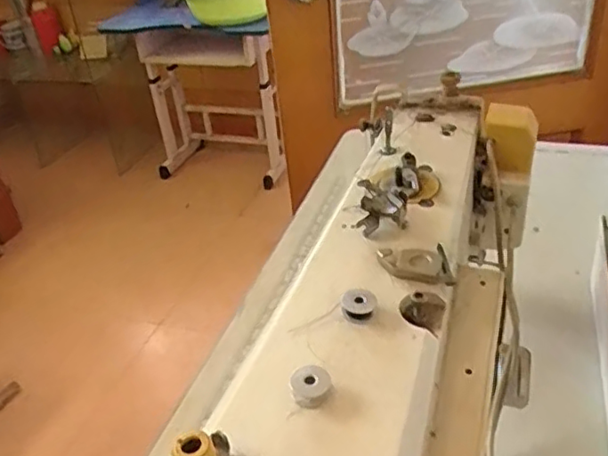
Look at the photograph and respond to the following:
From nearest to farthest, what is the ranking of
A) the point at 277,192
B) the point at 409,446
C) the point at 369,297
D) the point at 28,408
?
the point at 409,446
the point at 369,297
the point at 28,408
the point at 277,192

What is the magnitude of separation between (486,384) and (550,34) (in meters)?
1.271

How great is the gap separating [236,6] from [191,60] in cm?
32.6

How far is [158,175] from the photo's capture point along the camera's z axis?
288.1 centimetres

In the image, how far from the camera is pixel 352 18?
1.322m

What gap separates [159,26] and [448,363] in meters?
2.549

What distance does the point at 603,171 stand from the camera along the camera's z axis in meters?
0.932

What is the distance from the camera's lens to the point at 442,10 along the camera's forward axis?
1337mm

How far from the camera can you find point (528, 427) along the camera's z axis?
0.565 metres

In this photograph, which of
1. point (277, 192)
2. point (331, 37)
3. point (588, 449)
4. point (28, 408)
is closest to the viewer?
point (588, 449)

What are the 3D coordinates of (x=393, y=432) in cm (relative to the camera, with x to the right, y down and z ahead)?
(4.2, 9.7, 29.6)

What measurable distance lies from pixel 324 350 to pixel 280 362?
2.5 cm

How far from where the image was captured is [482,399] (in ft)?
1.120

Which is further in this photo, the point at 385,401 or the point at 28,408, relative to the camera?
the point at 28,408

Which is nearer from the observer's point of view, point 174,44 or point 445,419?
point 445,419

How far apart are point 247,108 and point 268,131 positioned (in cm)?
19.2

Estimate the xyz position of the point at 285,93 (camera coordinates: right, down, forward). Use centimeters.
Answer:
(-4.5, -32.2, 148.4)

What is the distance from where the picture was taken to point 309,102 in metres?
1.464

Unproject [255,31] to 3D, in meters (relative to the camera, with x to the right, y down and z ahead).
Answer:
(-0.202, -0.825, 2.610)

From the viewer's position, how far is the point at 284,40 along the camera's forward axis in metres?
1.367

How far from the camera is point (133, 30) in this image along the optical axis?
2.674 m

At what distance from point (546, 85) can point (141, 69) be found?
188.2 cm

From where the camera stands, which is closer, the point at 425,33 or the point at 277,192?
the point at 425,33
